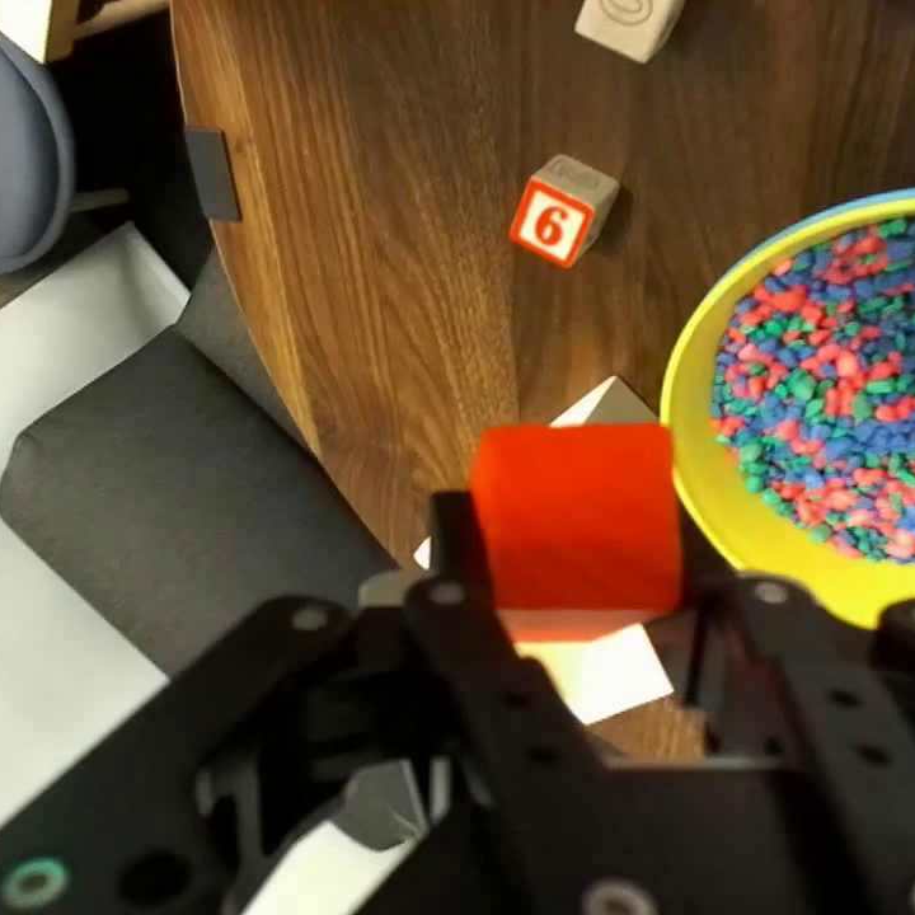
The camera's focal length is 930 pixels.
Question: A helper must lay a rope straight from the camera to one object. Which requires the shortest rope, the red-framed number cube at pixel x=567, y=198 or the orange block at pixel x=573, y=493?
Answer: the orange block

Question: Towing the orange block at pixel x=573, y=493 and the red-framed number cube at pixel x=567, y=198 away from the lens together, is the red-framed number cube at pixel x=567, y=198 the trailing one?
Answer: no

